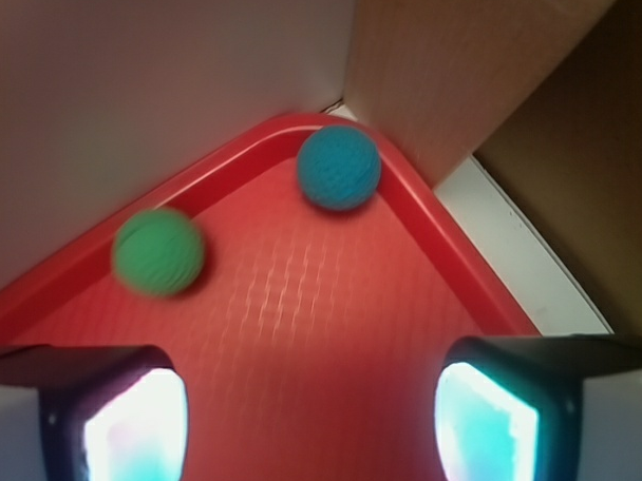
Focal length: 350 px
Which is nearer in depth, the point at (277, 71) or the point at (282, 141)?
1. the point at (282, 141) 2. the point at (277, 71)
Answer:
2.
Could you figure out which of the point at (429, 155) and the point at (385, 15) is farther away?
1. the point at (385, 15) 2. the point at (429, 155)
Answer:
2.
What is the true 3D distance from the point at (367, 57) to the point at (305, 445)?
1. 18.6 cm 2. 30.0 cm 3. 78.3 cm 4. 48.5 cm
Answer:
1.
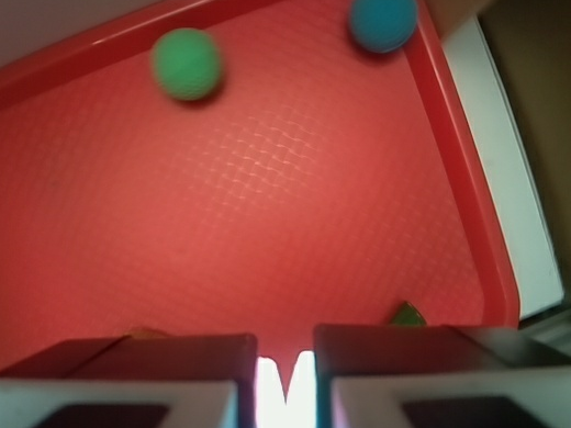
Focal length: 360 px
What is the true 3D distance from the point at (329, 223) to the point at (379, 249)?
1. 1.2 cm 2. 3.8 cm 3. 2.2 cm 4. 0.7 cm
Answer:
2.
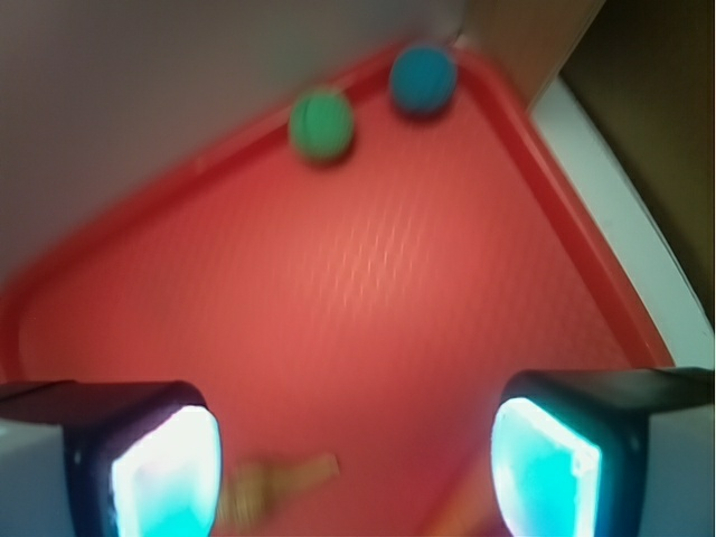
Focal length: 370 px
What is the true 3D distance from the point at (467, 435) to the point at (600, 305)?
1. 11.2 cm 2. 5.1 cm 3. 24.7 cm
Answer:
1.
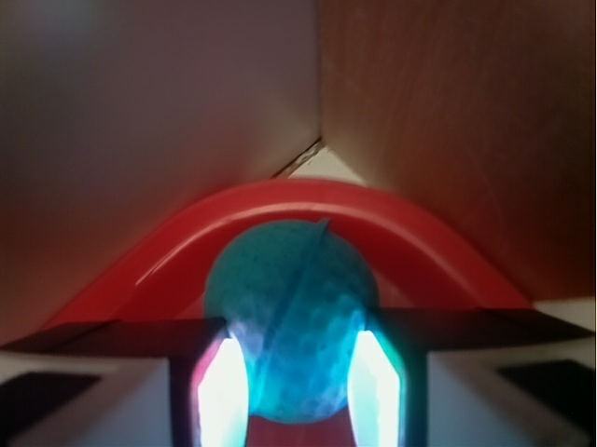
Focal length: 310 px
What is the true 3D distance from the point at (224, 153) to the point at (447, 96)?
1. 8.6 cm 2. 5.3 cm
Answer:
2.
